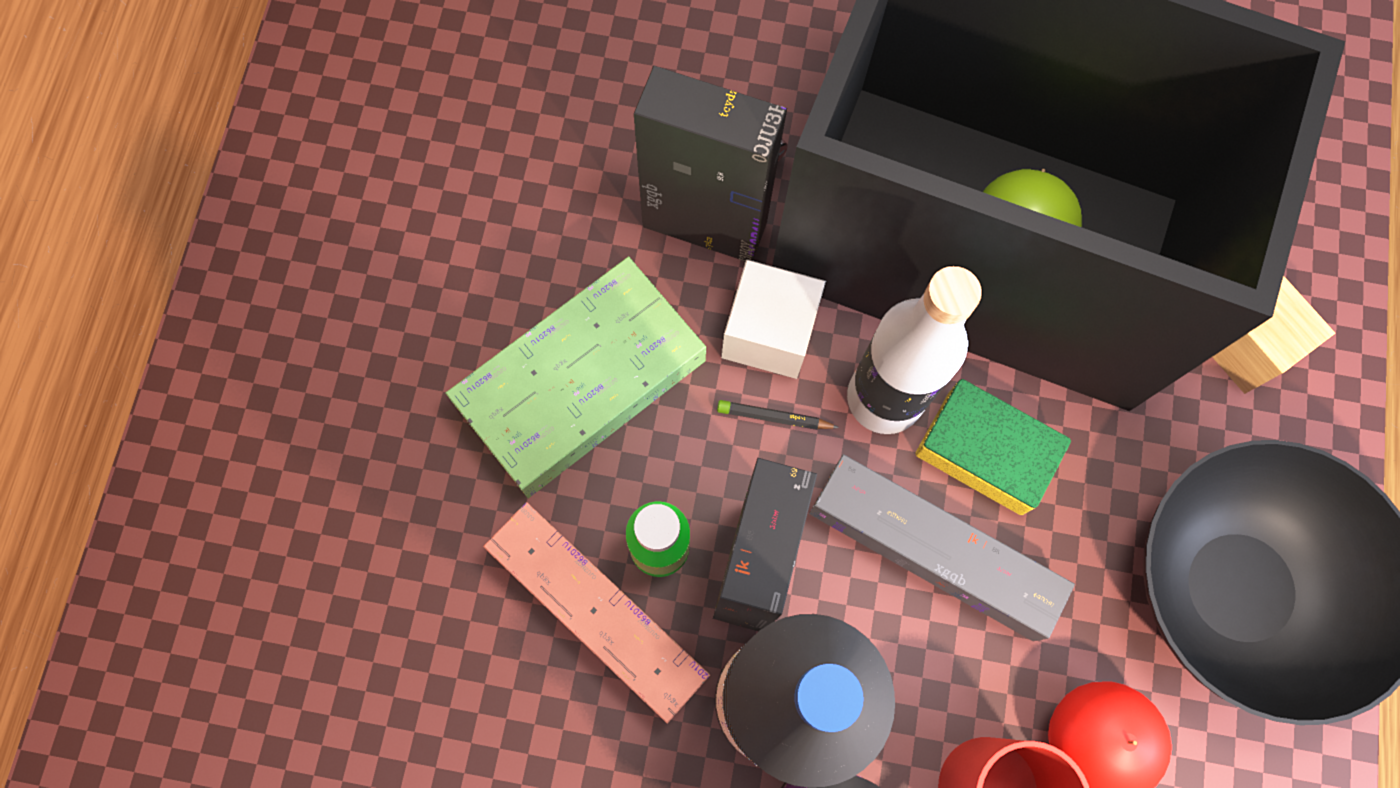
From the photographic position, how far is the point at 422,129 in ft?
3.048

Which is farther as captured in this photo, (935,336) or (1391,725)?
(1391,725)

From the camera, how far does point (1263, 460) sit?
0.816 metres

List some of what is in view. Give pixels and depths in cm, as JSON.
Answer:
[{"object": "bowl", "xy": [1279, 581], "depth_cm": 83.5}, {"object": "bottle", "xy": [807, 700], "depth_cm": 51.0}]

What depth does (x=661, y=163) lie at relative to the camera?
78.8 cm

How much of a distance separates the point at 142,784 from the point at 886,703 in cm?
54.6

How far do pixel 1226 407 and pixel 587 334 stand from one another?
0.501 metres

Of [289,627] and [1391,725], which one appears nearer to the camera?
[289,627]

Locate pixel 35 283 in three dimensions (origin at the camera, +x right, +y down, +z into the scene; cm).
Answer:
(-42.7, -7.1, 72.0)

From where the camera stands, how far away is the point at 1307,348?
2.715ft

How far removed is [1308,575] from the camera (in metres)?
0.834

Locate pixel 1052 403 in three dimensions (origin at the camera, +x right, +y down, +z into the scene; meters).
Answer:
(0.275, 0.007, 0.874)

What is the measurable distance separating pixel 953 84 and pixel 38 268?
0.669 metres

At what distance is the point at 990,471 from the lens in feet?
2.692

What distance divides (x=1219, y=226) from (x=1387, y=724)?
38.29 inches

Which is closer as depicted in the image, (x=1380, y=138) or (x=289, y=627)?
(x=289, y=627)

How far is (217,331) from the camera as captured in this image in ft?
2.884

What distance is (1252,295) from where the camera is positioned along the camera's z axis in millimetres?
665
